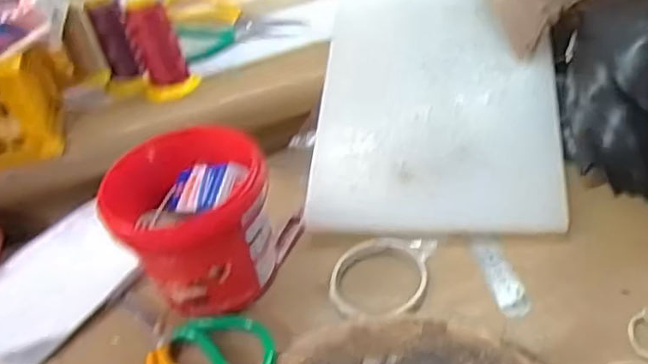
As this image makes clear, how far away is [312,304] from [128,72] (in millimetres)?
370

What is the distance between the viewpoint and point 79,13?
76.5 cm

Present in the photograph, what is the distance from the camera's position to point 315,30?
0.868 m

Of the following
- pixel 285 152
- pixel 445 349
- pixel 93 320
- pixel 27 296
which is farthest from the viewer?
pixel 285 152

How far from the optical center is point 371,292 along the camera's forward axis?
0.590 m

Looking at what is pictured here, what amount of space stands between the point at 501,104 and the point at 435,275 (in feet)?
0.675

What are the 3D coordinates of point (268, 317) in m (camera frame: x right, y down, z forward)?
(-0.045, 0.117, 0.589)

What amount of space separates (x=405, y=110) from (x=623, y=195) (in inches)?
9.50

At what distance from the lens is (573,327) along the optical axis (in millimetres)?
524

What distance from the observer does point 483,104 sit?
0.674 metres

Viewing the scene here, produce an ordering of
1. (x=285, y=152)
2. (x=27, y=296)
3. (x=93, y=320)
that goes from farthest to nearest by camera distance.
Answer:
(x=285, y=152)
(x=27, y=296)
(x=93, y=320)

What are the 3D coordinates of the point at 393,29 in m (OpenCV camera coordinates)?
(0.084, -0.184, 0.764)

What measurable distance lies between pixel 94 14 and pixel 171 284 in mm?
338

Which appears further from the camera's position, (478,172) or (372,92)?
(372,92)

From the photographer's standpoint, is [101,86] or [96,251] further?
[101,86]

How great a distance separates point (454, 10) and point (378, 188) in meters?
0.276

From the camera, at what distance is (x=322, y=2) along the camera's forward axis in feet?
2.922

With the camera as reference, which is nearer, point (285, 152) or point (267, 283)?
point (267, 283)

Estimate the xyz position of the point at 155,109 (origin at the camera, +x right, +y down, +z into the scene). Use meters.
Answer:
(-0.190, -0.086, 0.779)

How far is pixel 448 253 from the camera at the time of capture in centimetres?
60.4

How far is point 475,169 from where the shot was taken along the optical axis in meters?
0.635

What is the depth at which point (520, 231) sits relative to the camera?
0.605 m

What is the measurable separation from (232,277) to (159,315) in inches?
3.13
